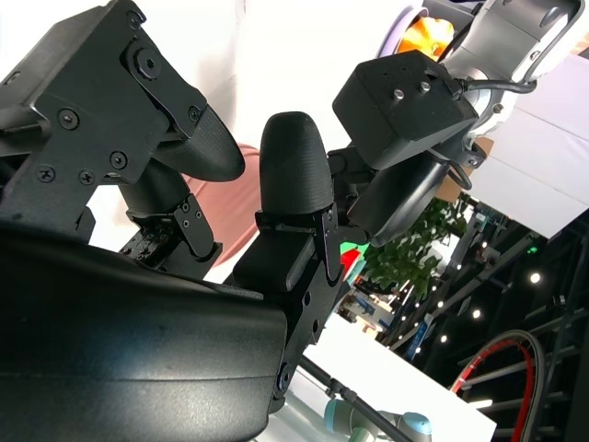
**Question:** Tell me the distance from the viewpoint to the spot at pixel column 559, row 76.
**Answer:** 1.8 m

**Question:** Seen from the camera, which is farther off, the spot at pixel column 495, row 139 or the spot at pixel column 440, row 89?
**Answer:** the spot at pixel column 495, row 139

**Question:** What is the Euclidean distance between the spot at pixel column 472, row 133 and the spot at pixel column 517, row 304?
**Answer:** 4.9 m

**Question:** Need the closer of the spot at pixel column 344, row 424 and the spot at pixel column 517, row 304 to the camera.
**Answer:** the spot at pixel column 344, row 424

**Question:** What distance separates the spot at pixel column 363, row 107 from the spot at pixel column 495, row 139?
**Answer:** 2.3 m

